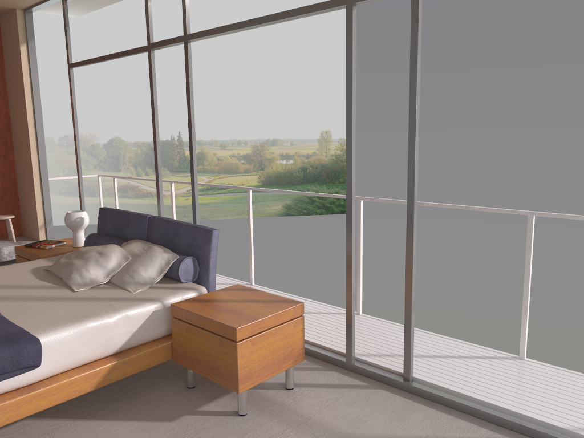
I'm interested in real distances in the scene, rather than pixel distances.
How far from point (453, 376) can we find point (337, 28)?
22285 mm

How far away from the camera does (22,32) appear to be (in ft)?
20.4

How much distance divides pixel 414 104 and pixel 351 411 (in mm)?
1817

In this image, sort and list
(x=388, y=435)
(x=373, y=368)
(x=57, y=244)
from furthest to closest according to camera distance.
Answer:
(x=57, y=244) > (x=373, y=368) > (x=388, y=435)

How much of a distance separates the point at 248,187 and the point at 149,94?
19210 mm

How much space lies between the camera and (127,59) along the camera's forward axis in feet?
72.8

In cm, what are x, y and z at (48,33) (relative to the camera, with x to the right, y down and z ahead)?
(-1040, -789, 2158)

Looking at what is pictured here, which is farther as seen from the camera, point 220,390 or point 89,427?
point 220,390

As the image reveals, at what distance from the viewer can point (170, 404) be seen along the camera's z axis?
307 centimetres

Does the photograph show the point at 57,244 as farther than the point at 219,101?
No

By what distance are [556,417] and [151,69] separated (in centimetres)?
404

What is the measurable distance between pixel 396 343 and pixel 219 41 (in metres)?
21.2

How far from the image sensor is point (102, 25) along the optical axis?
71.6 feet

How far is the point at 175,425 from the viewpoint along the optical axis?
285cm

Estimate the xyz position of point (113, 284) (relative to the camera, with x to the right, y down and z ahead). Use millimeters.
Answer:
(-1265, 467, 3589)

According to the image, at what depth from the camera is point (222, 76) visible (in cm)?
2285

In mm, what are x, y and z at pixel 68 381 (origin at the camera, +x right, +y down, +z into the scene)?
(-1224, 887, 2766)

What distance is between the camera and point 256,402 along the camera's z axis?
307 centimetres

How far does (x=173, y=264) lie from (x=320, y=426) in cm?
152

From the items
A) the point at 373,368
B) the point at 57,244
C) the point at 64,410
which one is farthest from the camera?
the point at 57,244

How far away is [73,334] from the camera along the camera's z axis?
2.83 meters

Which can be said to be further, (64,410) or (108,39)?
(108,39)

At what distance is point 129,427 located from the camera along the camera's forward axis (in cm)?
283
